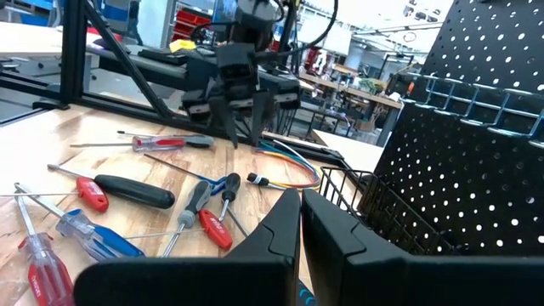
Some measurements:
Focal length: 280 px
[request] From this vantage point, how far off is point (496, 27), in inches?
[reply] 12.8 inches
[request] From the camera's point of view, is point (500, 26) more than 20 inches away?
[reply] no
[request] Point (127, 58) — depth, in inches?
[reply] 26.7 inches
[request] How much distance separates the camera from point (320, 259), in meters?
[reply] 0.078 meters
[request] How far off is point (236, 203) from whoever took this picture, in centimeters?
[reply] 43.2 centimeters
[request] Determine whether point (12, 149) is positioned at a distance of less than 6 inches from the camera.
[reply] no
